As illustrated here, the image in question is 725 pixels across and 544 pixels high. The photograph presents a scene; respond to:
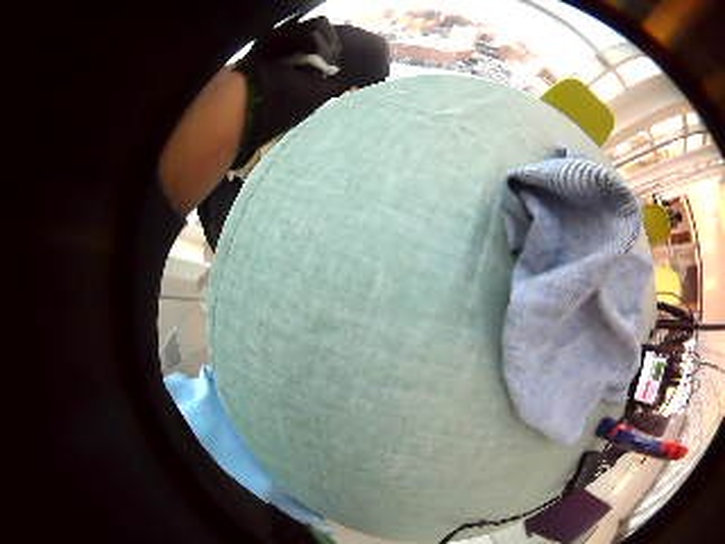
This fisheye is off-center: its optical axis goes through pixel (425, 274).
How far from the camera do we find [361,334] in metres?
0.111

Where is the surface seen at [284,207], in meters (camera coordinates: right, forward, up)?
(-0.110, 0.111, 0.052)

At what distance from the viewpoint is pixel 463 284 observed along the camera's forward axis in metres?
0.124

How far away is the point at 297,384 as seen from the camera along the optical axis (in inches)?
3.79

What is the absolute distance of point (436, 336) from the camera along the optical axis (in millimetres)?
116

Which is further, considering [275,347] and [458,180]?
[458,180]

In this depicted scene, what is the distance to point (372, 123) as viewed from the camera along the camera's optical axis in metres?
0.137

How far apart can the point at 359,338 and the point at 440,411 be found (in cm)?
7.7

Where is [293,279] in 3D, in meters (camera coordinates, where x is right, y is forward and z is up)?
(-0.090, 0.106, -0.004)

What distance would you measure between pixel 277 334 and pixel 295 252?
60mm

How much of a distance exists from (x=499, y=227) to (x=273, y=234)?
17.7 cm

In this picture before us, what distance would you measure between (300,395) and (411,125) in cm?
25.1

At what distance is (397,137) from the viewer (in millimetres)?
139

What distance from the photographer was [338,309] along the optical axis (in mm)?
111

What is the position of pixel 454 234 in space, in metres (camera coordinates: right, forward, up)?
(0.020, 0.129, 0.028)

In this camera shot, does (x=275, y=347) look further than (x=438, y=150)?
No

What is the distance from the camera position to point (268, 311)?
9.9 centimetres

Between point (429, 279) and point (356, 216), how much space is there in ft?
0.220

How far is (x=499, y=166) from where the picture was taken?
149 mm

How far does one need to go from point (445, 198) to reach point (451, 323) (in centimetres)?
9.1

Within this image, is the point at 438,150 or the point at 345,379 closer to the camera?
the point at 345,379
